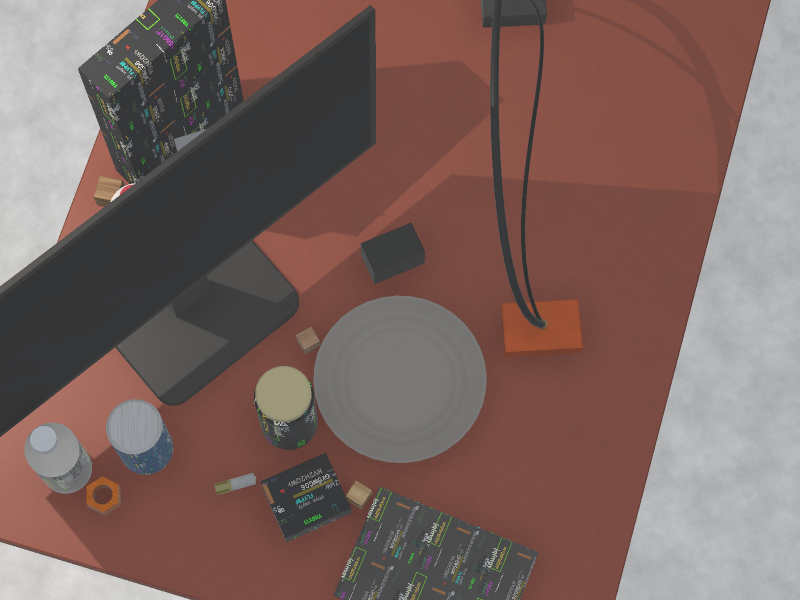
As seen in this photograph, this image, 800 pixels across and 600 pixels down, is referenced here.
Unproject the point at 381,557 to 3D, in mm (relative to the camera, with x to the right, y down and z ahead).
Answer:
(-22, 310, 2133)

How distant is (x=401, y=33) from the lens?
92.95 inches

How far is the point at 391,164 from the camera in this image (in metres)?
2.304

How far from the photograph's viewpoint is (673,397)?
3106 millimetres

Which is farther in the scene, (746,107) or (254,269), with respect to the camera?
(746,107)

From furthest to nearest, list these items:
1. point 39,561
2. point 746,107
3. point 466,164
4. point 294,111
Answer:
point 746,107 → point 39,561 → point 466,164 → point 294,111

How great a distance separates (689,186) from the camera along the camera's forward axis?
7.542ft

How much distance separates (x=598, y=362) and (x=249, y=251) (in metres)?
0.463

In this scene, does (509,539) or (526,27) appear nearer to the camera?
(509,539)

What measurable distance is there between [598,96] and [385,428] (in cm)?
53.1

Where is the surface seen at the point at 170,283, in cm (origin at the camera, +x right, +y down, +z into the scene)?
(-26.9, -1.9, 207.9)

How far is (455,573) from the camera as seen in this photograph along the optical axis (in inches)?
83.77

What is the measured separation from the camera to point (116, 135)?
6.945 feet

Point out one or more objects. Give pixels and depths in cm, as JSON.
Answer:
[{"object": "block", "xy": [392, 253], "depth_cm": 221.6}]

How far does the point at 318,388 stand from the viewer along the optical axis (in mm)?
2191

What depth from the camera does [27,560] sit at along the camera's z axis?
3.007 m

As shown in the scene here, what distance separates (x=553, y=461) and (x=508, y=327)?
0.175m

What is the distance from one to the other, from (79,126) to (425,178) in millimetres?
1148
